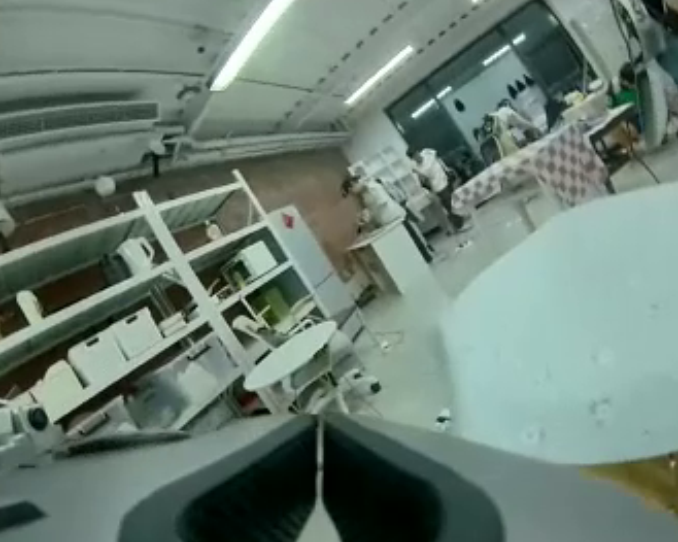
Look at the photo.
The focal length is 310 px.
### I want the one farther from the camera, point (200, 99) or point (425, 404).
Probably point (200, 99).

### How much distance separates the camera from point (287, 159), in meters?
It's roughly 4.58 meters from the lens.

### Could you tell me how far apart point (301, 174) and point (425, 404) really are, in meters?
They're about 3.96 meters apart.

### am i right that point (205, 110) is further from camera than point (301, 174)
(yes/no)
no

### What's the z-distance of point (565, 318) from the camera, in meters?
Estimated at 0.41 meters.

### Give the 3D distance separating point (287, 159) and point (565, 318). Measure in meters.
They're about 4.67 meters apart.

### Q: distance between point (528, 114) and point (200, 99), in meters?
It comes to 4.83 meters.

